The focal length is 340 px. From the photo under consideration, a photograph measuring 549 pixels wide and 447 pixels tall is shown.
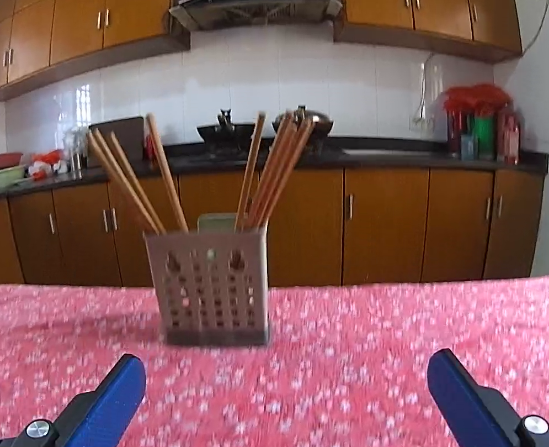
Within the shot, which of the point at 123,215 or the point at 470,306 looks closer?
the point at 470,306

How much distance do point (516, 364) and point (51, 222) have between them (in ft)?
6.53

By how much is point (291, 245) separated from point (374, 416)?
1.32 metres

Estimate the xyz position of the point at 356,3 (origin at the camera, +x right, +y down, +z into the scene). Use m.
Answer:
(0.405, -1.154, 1.470)

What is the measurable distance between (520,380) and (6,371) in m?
0.60

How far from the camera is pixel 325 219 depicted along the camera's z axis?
154.3cm

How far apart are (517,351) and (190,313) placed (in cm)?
40.0

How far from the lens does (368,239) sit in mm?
1560

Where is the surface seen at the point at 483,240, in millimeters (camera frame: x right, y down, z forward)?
(1078, 64, 1531)

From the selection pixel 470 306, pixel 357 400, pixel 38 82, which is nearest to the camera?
pixel 357 400

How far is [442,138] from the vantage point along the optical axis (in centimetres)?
197.3

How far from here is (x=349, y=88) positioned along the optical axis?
1.93 m

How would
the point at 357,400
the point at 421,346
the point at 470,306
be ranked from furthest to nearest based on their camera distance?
the point at 470,306, the point at 421,346, the point at 357,400

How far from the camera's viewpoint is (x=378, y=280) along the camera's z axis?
1.61m

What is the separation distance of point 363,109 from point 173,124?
1.17 meters

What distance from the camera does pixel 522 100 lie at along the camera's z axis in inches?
61.74

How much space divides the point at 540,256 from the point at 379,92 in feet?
4.46

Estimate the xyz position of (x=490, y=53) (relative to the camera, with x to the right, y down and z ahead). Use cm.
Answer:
(129.5, -108.6, 159.5)

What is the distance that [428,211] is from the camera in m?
1.51

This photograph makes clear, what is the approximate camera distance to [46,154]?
6.499 feet

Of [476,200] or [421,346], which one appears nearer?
[421,346]

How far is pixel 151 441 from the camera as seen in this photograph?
231 mm

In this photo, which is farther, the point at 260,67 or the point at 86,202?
the point at 260,67
